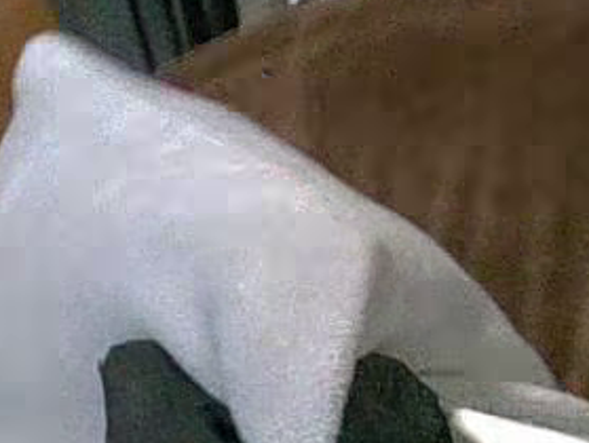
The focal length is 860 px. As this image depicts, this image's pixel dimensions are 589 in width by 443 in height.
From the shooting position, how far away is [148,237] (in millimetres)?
95

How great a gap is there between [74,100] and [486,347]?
0.070 m

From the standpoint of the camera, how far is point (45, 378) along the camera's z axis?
11.4cm

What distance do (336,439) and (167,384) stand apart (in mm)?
16

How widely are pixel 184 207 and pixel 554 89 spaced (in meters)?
0.452

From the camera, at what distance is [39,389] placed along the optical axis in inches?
4.56

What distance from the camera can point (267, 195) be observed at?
87mm

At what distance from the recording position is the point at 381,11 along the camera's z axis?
1.946 feet

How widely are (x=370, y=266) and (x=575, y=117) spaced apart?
0.452 meters

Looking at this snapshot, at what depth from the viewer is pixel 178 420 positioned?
2.72 inches

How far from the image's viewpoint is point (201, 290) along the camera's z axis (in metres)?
0.081

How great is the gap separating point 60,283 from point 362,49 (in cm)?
48.9

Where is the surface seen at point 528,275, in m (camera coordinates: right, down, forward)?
(0.135, 0.033, 0.517)

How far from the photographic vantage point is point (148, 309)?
3.52 inches

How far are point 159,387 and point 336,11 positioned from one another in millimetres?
567

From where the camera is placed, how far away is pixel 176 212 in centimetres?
9.3

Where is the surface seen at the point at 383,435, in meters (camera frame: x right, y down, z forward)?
(0.007, 0.017, 0.068)

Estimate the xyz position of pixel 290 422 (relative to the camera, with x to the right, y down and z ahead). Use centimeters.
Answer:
(0.0, 1.6, 6.7)
